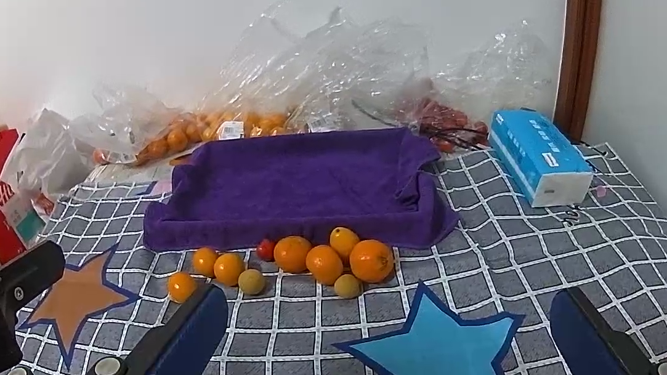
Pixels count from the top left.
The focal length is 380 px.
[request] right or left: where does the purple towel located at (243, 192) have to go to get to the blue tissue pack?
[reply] right
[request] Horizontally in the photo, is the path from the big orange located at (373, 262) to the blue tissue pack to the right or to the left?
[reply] right
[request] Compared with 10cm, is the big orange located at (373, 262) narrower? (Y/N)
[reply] Y
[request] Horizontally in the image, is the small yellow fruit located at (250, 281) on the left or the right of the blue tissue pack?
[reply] left
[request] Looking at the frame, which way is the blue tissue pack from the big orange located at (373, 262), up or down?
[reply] up
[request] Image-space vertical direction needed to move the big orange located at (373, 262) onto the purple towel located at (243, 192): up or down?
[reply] up
